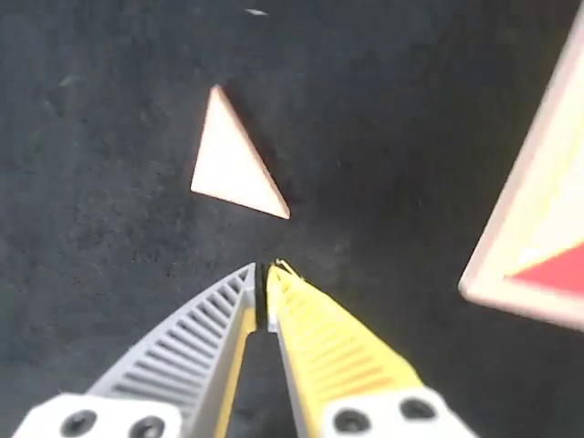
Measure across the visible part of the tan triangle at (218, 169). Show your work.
Actual span ≈ 2.7 cm
Edge pixels: (190, 185), (256, 149)
Apparent span = √((256 − 190)² + (185 − 149)²) = 75 px
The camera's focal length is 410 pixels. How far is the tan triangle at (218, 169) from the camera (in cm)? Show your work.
Depth = focal length × actual span ÷ apparent span = 410 × 2.7 ÷ 75 = 14.8 cm
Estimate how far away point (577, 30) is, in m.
0.124
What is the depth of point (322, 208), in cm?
15.0
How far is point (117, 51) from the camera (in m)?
0.129
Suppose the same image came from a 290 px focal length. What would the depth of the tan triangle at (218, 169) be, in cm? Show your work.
Depth = focal length × actual span ÷ apparent span = 290 × 2.7 ÷ 75 = 10.4 cm
